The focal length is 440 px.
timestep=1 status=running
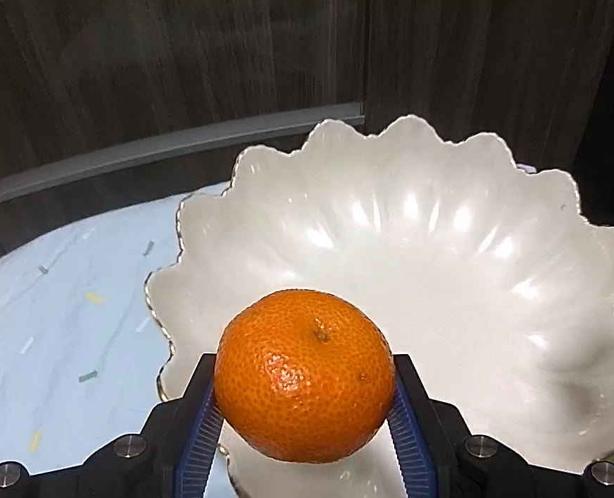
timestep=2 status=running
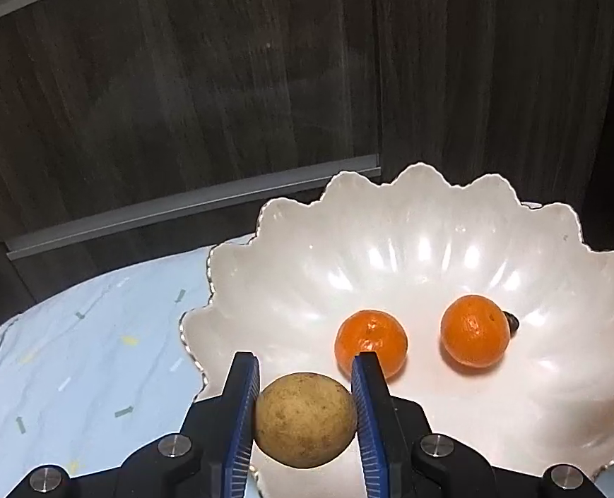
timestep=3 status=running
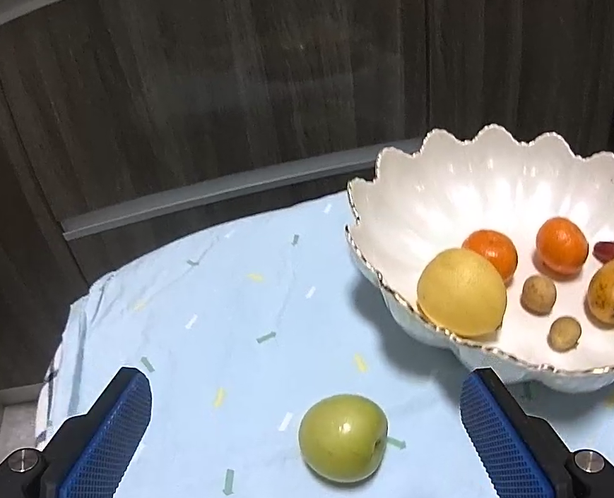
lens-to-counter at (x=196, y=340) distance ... 31.1 cm.
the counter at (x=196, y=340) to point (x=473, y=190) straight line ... 28.1 cm.
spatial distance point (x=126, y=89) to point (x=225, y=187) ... 20.3 cm.
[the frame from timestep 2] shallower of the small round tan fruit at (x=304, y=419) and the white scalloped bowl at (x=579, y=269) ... The small round tan fruit.
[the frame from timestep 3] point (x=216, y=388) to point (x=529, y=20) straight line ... 68.7 cm.
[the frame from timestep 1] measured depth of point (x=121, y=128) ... 50.6 cm.
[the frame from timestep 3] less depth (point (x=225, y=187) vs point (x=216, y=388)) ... Point (x=216, y=388).
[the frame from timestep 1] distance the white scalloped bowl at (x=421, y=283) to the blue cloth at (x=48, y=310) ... 27.5 cm.
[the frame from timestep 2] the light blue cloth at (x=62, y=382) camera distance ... 29.0 cm.
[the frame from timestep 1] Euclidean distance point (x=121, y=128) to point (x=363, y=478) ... 48.8 cm.
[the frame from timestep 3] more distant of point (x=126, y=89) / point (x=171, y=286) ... Point (x=126, y=89).
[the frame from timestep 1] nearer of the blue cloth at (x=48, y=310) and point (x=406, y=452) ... Point (x=406, y=452).
